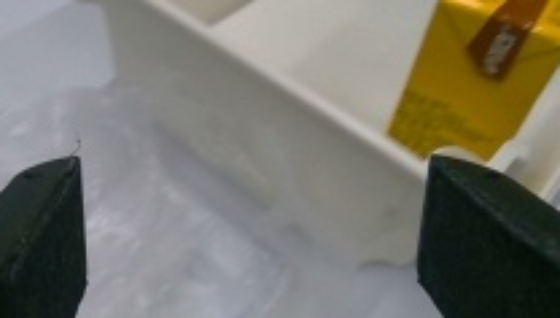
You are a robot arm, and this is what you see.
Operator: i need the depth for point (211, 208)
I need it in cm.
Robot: Depth: 25.1cm.
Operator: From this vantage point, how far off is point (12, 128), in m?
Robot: It's about 0.265m away.
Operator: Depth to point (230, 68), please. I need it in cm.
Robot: 21.1cm from the camera.
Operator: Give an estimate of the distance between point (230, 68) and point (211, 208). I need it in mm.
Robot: roughly 68mm
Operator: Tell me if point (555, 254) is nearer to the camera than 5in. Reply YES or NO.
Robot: YES.
